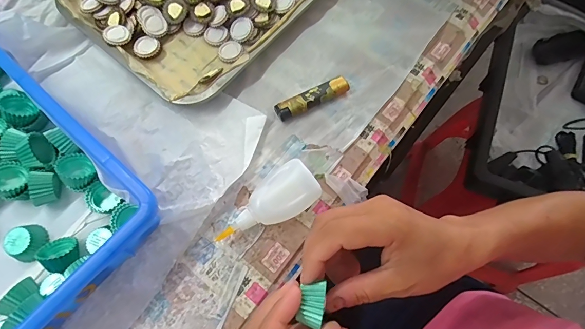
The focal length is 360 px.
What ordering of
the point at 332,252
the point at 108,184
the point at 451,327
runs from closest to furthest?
the point at 332,252 → the point at 108,184 → the point at 451,327

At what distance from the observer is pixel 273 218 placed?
319mm

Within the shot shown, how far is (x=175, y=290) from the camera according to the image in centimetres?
31.6

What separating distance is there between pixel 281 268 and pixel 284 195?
0.219ft

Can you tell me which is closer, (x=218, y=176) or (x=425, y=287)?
(x=425, y=287)

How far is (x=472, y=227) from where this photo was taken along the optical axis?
0.29m

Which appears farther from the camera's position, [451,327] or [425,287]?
[451,327]

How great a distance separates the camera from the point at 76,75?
1.264ft

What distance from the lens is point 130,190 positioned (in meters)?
0.28

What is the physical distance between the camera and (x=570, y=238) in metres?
0.34

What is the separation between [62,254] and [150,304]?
0.286 feet

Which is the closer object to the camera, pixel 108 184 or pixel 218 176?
pixel 108 184

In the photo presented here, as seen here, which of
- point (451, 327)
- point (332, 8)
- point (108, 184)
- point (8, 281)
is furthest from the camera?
point (332, 8)

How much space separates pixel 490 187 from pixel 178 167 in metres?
0.45

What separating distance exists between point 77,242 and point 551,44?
0.86 metres

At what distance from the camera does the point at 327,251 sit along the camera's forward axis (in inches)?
9.51

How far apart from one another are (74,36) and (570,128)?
0.79 meters

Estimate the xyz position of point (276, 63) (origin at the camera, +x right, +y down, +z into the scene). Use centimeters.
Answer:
(-1.8, -11.1, 39.4)

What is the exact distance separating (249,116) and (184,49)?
11.9cm

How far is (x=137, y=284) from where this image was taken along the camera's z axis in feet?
1.04

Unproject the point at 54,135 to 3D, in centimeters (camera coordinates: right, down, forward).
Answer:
(-22.2, -2.7, 33.3)

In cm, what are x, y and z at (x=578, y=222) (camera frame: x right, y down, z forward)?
(25.6, 5.2, 32.6)

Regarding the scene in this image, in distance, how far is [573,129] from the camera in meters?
0.64
